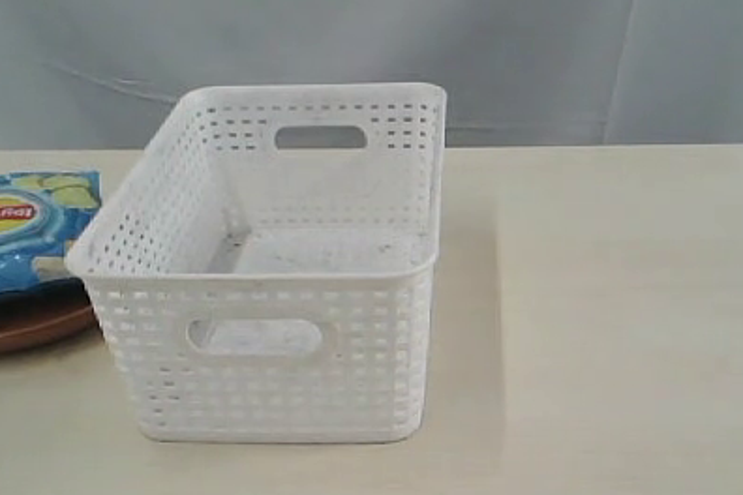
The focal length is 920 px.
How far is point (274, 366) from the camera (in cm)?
37.4
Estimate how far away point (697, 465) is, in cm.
38.2
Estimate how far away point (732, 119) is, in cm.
93.5
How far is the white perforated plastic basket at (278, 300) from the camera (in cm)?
35.7
